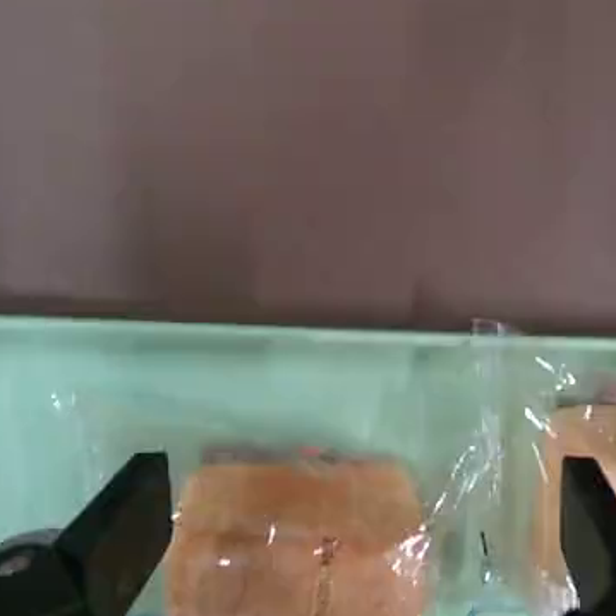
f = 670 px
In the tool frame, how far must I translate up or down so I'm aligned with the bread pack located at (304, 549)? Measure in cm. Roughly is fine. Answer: 3 centimetres down
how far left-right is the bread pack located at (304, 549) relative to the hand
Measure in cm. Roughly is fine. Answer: 2 centimetres to the left
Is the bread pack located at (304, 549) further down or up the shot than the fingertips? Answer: down
